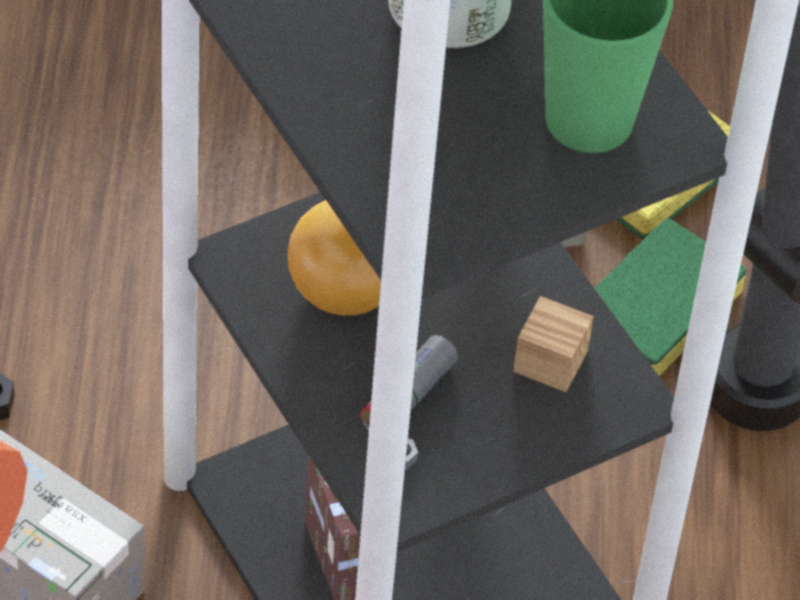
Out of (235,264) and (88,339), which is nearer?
(235,264)

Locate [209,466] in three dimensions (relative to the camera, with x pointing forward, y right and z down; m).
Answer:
(2.187, -0.128, 0.112)

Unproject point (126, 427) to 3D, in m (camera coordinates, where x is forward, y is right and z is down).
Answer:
(2.215, -0.186, 0.087)

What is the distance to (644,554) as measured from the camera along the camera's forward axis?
2050 millimetres

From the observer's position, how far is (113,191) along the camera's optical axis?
7.680ft

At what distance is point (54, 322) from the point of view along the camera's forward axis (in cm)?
226.6

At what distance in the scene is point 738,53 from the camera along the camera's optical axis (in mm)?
2456

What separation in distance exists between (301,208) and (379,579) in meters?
0.268

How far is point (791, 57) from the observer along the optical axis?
1947 millimetres

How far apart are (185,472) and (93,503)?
0.336 ft

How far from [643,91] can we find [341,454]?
31.8 cm

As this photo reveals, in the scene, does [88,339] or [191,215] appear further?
[88,339]

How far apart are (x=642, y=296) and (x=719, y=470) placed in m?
0.139

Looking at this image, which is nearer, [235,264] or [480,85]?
[480,85]

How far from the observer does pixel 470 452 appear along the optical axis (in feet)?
6.277

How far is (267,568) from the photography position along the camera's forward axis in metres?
2.140

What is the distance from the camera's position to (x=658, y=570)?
80.75 inches
